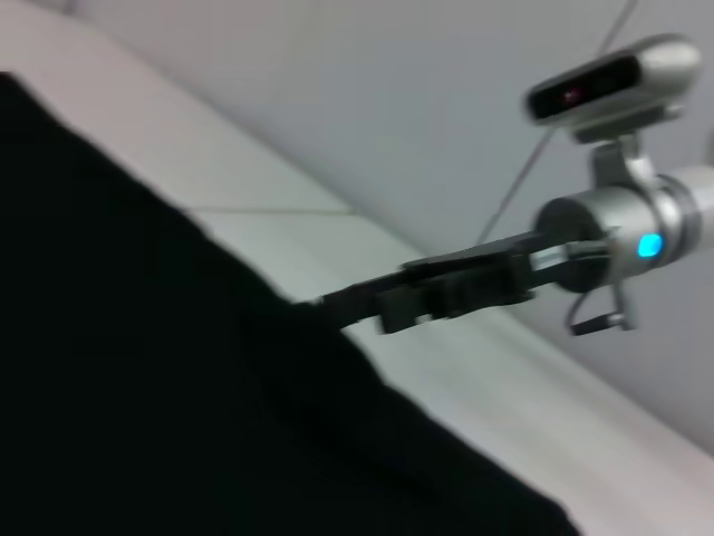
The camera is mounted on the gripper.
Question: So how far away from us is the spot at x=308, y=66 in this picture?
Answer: Around 102.9 centimeters

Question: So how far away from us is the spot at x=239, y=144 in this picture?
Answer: Around 92.7 centimeters

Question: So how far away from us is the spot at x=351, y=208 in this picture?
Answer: Around 95.0 centimeters

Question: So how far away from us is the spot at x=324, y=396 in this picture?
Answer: Around 44.1 centimeters

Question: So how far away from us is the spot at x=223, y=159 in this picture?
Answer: Around 82.0 centimeters

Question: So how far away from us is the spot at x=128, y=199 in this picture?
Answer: Around 56.1 centimeters

